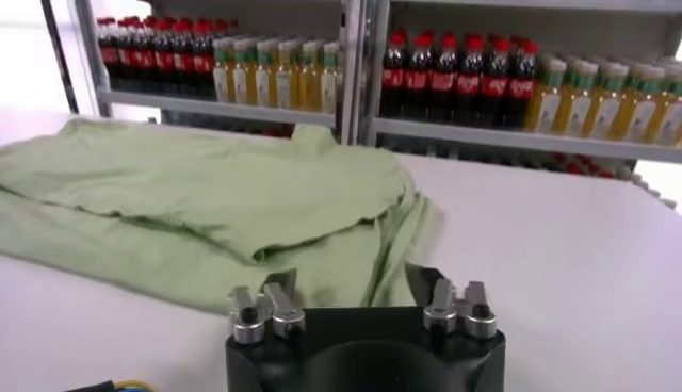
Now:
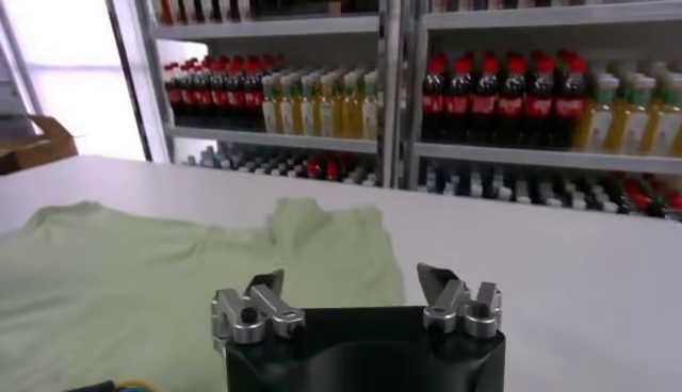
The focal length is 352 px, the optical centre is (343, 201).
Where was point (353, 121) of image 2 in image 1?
[310, 93]
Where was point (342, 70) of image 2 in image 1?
[301, 39]
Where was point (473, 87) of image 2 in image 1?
[433, 64]
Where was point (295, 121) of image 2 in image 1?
[249, 90]
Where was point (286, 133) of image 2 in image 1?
[238, 103]
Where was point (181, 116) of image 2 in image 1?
[118, 79]
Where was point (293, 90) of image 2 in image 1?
[248, 56]
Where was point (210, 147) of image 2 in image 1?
[152, 118]
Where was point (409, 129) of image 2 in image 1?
[367, 104]
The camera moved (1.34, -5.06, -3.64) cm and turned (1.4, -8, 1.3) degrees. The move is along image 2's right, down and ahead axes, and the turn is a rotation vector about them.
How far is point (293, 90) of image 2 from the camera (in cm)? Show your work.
In image 1: (248, 56)
Lens distortion: small
Corrected for the turn = (248, 56) rotated by (-1.4, 8, -1.3) degrees = (297, 71)
Parallax in y = 71 - 90 = -19 px
Pixels from centre = 71 - 201 = -130 px
Depth = (focal length * move down - pixels from centre * move ahead) / parallax = (352 * (-5.06) - (-130) * (-3.64)) / (-19) = (-1781.12 - 473.2) / (-19) = -2254.32 / (-19) = 118.6 cm
